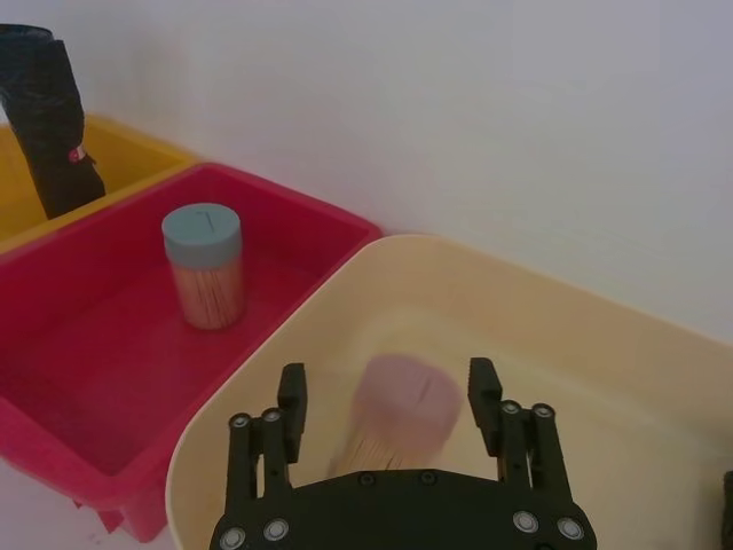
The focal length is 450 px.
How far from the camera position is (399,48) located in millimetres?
281

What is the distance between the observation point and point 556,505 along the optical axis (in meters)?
0.10

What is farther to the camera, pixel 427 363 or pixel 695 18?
pixel 427 363

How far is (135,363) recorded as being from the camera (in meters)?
0.30

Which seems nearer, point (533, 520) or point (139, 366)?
point (533, 520)

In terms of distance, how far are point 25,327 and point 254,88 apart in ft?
0.75

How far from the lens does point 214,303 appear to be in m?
0.31

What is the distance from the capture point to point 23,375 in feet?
0.93

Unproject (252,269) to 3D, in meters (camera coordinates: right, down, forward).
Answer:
(-0.098, -0.004, 0.389)

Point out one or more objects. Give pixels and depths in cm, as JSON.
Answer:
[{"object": "pink-capped jar", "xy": [401, 417], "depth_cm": 29.3}]

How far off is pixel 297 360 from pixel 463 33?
213 mm

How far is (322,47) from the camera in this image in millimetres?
304

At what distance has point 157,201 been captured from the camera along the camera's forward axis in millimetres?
351

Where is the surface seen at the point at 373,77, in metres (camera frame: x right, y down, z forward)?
(0.005, -0.130, 0.298)

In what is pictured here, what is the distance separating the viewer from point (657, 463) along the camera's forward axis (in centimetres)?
29.3

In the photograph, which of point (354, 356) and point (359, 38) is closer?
point (359, 38)

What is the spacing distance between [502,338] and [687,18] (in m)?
0.22

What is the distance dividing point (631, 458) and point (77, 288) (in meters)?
0.39
